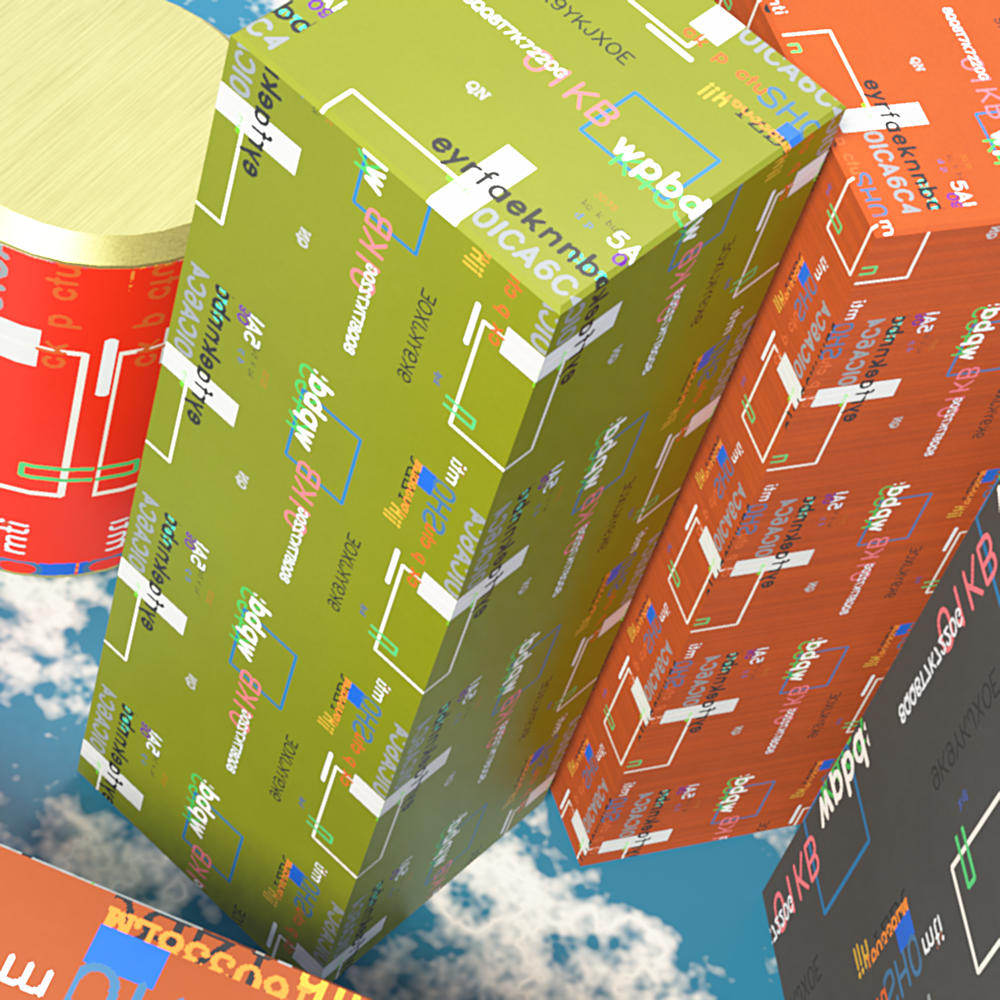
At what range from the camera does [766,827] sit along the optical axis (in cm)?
66.5

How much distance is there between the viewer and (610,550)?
1.847ft

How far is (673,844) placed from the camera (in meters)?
0.657

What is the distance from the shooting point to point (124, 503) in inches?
25.46

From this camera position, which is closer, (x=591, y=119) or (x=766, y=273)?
(x=591, y=119)

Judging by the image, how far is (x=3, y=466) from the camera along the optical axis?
631mm

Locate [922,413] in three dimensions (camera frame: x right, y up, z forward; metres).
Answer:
(0.073, 0.015, 0.544)

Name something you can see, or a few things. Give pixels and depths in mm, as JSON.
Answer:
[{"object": "box", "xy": [426, 428], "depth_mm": 491}]

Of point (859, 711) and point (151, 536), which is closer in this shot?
point (151, 536)

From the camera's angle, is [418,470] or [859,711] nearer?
[418,470]

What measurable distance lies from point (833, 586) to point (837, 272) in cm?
9.4

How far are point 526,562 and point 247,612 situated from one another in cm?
6.0

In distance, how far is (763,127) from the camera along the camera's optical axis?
1.588ft

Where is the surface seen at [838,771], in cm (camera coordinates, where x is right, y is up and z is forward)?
(6.6, -5.3, 61.4)

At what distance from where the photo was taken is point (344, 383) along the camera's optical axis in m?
0.500

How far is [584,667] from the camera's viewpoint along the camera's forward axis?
0.607m

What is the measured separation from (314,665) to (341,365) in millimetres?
75

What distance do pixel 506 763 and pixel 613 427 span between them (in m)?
0.119
